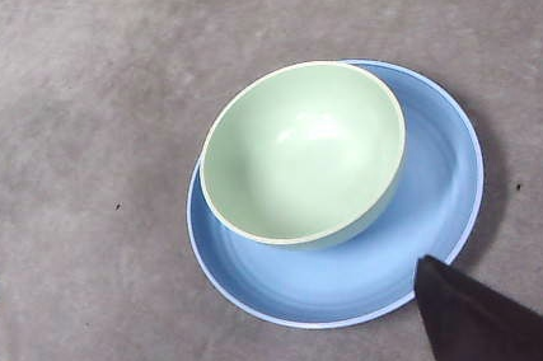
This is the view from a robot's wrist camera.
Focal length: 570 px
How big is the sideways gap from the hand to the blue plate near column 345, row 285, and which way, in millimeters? That's 87 mm right.
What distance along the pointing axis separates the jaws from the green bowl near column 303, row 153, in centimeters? Looks like 28.5 cm.
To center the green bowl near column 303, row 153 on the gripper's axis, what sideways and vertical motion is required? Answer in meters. Move the gripper 0.072 m right and 0.091 m down.
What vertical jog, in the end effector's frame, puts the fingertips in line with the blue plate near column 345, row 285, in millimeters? You'd move 143 mm down.
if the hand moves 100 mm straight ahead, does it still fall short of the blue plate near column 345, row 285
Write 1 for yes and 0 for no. 1
